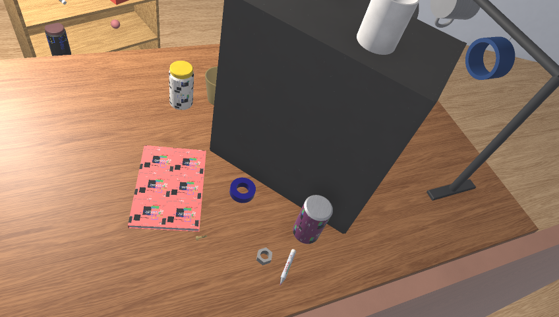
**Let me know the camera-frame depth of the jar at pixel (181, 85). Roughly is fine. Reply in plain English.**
The jar at pixel (181, 85) sits 1073mm from the camera.

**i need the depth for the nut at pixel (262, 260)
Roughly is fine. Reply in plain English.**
The nut at pixel (262, 260) appears at a camera distance of 909mm.

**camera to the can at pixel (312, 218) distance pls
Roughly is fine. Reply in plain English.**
The camera is separated from the can at pixel (312, 218) by 882mm.

